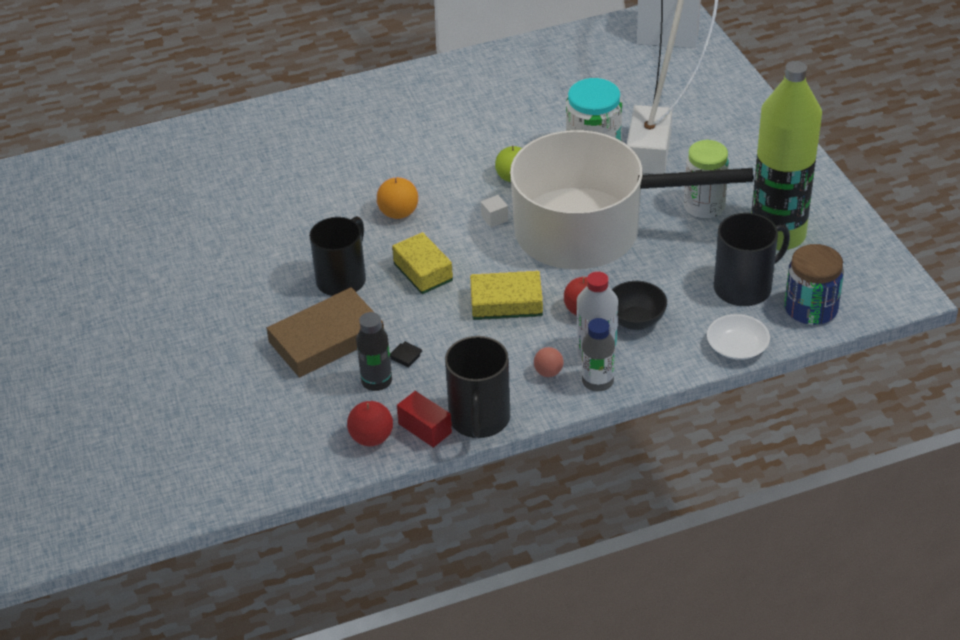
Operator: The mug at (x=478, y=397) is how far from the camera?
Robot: 229 centimetres
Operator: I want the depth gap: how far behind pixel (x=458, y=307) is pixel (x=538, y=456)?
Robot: 101 centimetres
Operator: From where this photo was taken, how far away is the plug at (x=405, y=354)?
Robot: 248 centimetres
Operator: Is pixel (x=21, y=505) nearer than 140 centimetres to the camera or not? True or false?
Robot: False
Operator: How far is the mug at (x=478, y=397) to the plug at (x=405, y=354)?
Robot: 22 centimetres
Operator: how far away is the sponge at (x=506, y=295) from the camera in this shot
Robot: 253 centimetres
